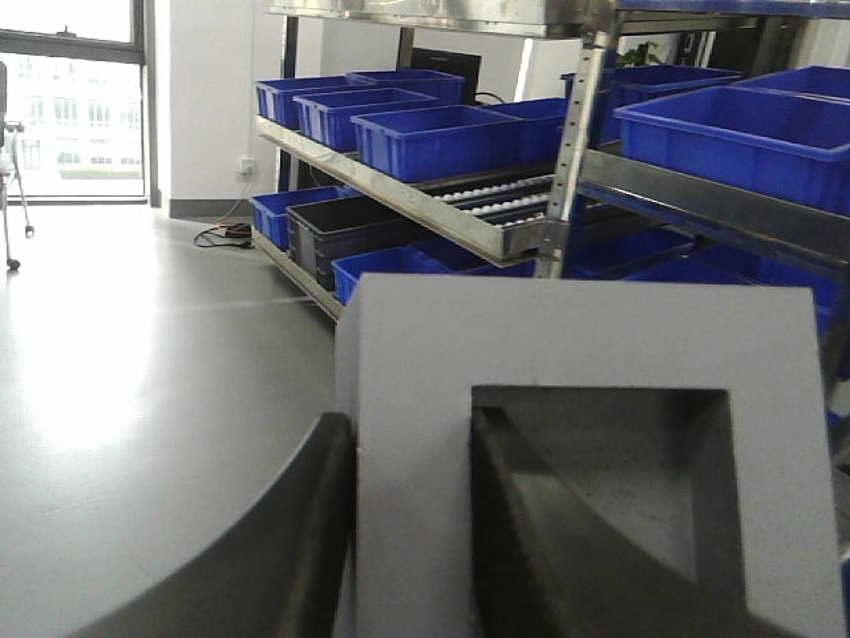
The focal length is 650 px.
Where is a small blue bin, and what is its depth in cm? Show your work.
Location: (423, 145)
Edge pixels: (361, 151), (518, 135)
Span in pixels = sqrt((518 - 361)^2 + (151 - 135)^2) = 158 px
Real span: about 51.3 cm
Depth = focal length * real span / span in pixels = 650 * 51.3 / 158 = 211.0 cm
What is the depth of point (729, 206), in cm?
122.7
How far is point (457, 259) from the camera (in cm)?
248.2
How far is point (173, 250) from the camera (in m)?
3.372
